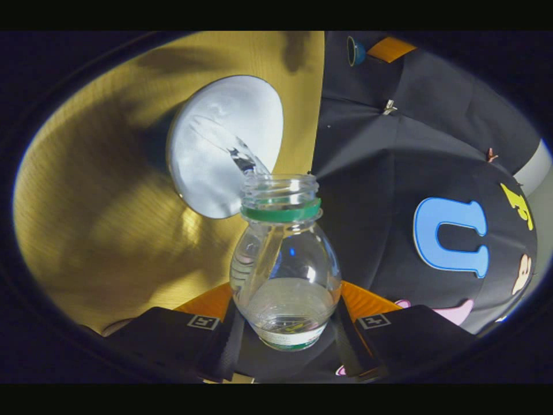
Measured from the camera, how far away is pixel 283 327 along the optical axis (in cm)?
8.7

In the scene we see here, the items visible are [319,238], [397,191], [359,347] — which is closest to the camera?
[359,347]

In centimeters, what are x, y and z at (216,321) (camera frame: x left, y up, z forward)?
(3.0, -6.2, 7.4)

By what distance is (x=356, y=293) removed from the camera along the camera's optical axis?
105mm

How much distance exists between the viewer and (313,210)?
3.42 inches

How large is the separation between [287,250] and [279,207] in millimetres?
23

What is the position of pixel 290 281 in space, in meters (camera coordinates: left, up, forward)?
(-0.007, -0.041, 0.086)

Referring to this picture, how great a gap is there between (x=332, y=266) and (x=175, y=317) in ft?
0.29

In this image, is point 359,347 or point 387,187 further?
point 387,187

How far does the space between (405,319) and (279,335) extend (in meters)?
0.07

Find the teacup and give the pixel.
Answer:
[225,147]

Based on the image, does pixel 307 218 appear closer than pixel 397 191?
Yes

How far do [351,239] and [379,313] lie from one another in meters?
0.55

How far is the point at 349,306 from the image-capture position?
0.09 metres

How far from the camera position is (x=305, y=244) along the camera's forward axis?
89 millimetres

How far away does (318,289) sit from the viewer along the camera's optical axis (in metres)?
0.09

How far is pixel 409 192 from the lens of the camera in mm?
561

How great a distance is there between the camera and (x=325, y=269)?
0.09 metres
